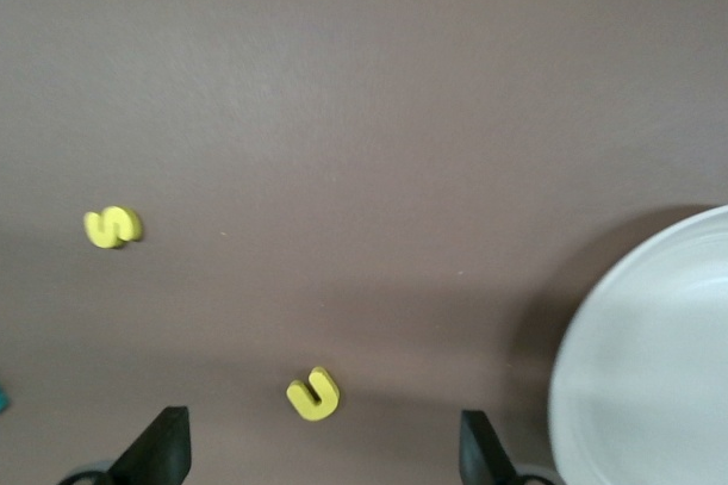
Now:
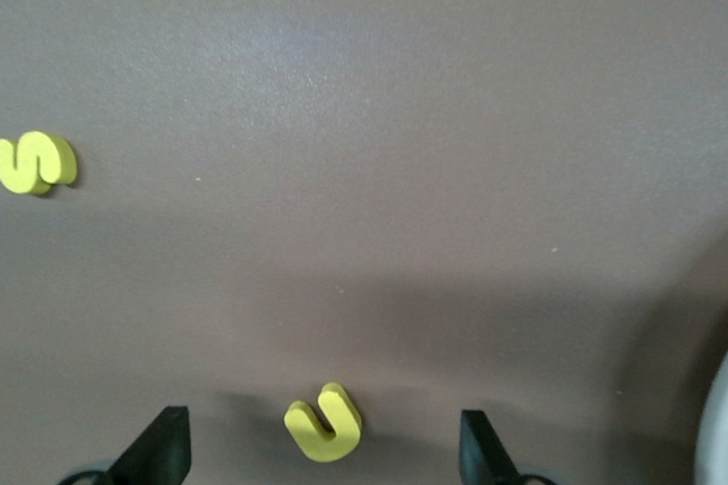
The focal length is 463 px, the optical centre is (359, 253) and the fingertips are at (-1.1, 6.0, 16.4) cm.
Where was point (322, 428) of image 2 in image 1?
[312, 397]
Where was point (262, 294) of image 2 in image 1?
[269, 309]
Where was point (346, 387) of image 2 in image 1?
[328, 369]
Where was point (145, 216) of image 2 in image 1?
[187, 259]
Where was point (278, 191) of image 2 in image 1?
[277, 239]
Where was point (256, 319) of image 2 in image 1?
[265, 326]
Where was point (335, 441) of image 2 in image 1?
[321, 406]
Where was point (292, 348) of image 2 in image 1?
[290, 344]
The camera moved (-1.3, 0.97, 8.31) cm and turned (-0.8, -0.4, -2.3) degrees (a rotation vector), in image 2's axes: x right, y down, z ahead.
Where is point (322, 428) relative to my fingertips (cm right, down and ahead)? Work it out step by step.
Match in image 1: (312, 397)
Lens distortion: small
Without the rotation = (312, 397) rotated by (0.8, 0.4, 2.3) degrees = (310, 388)
Disparity in y = 388 − 428 = -40 px
Pixels from centre = 388 − 253 = 135 px
Depth = (focal length × move down − pixels from centre × move ahead) / disparity = (463 × 0.97 − 135 × 8.31) / (-40) = (449.11 − 1121.85) / (-40) = -672.74 / (-40) = 16.8 cm
Right of the camera = (x − centre x) × depth / focal length = (322 − 359) × 16.8 / 463 = -1.3 cm
Down from the camera = (y − centre y) × depth / focal length = (428 − 253) × 16.8 / 463 = 6.3 cm
Offset = (right, down, depth) − fingertips = (-1.3, 6.3, 16.8) − (-1.1, 6.0, 16.4) = (-0.2, 0.3, 0.4) cm
Would closing now pinch that exact spot? yes
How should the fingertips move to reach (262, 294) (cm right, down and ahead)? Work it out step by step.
Match in image 1: (269, 309)
Lens distortion: small
Without the rotation = (269, 309) rotated by (0.8, 0.4, 2.3) degrees = (270, 299)
Disparity in x = 270 − 262 = 8 px, too small to triangulate
Estimated depth ≈ 16.8 cm
Right of the camera = (x − centre x) × depth / focal length = (262 − 359) × 16.8 / 463 = -3.5 cm
Down from the camera = (y − centre y) × depth / focal length = (294 − 253) × 16.8 / 463 = 1.5 cm
Offset = (right, down, depth) − fingertips = (-3.5, 1.5, 16.8) − (-1.1, 6.0, 16.4) = (-2.4, -4.5, 0.4) cm
Would closing now pinch that exact spot? no
